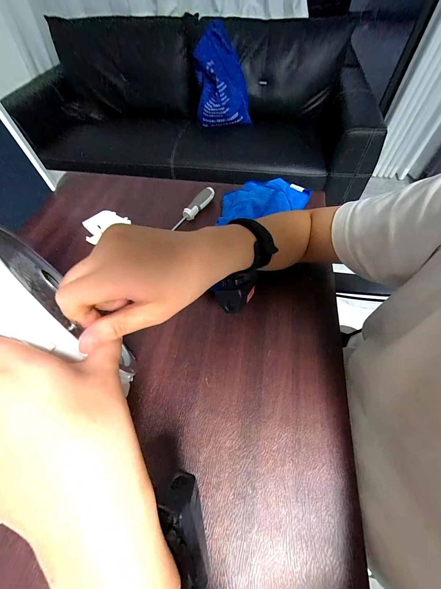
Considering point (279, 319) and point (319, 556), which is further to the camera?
point (279, 319)

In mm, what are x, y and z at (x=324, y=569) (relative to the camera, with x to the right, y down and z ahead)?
(95, 250, 214)

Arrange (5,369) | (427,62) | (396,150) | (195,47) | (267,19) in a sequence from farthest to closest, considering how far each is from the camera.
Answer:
(396,150)
(427,62)
(267,19)
(195,47)
(5,369)

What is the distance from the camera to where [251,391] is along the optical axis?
0.30 metres

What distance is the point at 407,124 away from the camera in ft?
5.13

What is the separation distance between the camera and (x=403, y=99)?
146.7cm

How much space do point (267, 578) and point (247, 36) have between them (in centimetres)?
173.3

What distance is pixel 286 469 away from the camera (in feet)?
0.83

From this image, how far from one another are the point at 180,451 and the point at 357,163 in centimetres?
134.2

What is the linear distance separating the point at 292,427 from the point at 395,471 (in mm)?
97

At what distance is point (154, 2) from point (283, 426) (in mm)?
2039

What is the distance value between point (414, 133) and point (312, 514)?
2.27m

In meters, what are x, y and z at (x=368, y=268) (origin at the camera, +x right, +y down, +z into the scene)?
(0.173, -0.030, 0.275)

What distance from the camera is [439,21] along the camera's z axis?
123.8cm

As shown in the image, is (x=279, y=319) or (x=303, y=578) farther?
(x=279, y=319)

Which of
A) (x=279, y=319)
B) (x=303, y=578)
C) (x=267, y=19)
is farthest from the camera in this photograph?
(x=267, y=19)

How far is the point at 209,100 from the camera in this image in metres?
1.17

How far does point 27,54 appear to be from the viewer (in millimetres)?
1492

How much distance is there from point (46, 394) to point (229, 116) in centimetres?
151.0

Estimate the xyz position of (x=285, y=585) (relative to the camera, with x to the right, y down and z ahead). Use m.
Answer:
(0.058, 0.260, 0.211)

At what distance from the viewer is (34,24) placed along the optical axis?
139.7 cm

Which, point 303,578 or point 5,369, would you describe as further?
point 303,578

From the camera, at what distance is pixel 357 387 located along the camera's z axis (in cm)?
28.4
